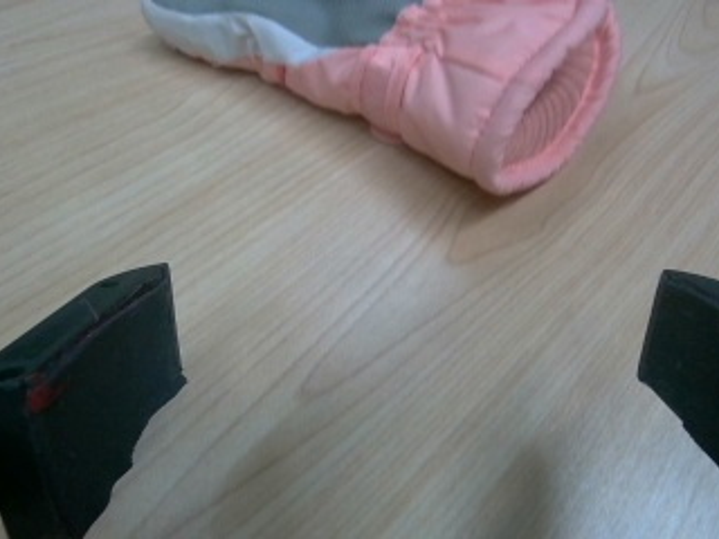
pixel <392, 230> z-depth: 15.7 centimetres.
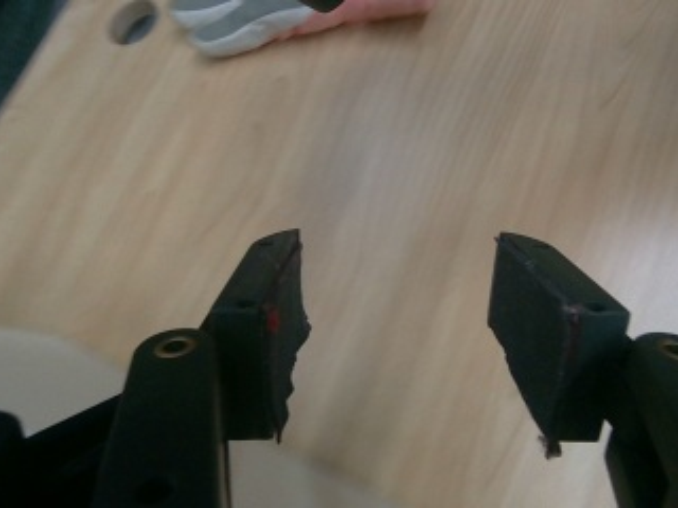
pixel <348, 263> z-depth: 29.3 centimetres.
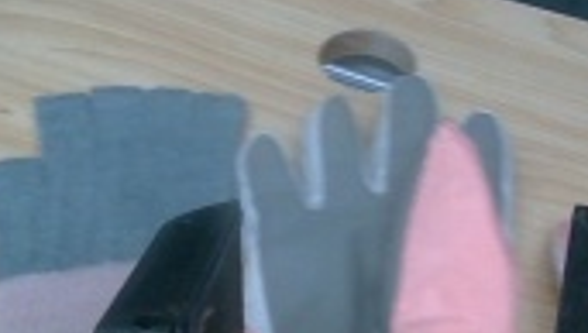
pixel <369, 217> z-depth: 27.6 centimetres.
